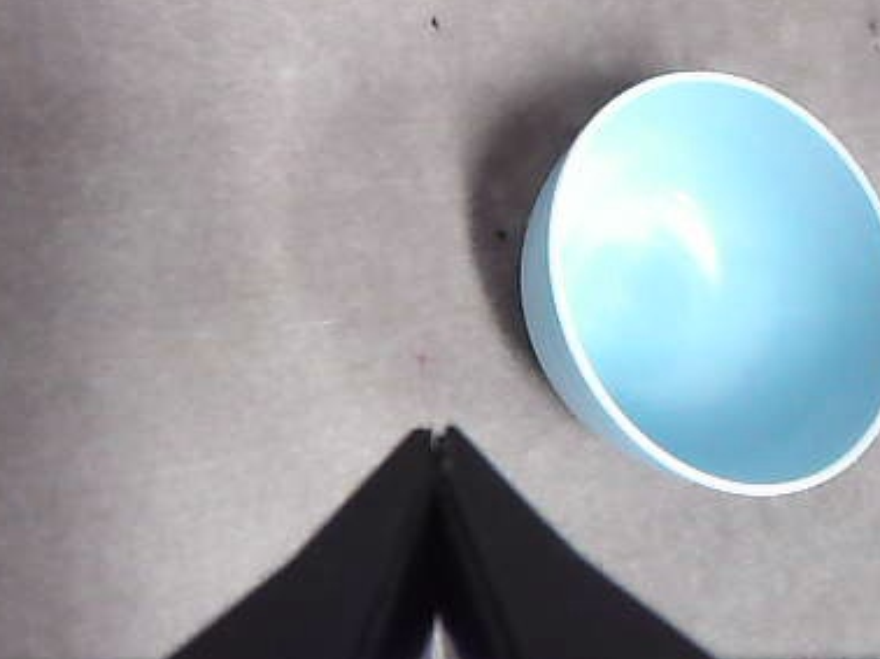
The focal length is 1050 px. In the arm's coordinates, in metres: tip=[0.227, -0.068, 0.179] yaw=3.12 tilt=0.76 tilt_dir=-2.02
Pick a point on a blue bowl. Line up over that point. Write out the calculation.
Blue bowl: pixel (713, 292)
Spot straight below the gripper: (202, 559)
Offset right in the picture ≈ 0.160 m
Offset up in the picture ≈ 0.084 m
Picture right, in the arm's axes = (cos(yaw), sin(yaw)) = (cos(3.12), sin(3.12)) = (-1.000, 0.022)
Picture up, in the arm's axes = (-sin(yaw), cos(yaw)) = (-0.022, -1.000)
Move = offset right × picture right + offset up × picture up = 0.160 × (-1.000, 0.022) + 0.084 × (-0.022, -1.000) = (-0.162, -0.080) m
New position = tip + move = (0.227, -0.068) + (-0.162, -0.080) = (0.065, -0.148) m
Length of the move = √((-0.162)² + (-0.080)²) = 0.181 m
Lined up before the move (within 0.02 m)? 0.181 ≥ 0.02, so no
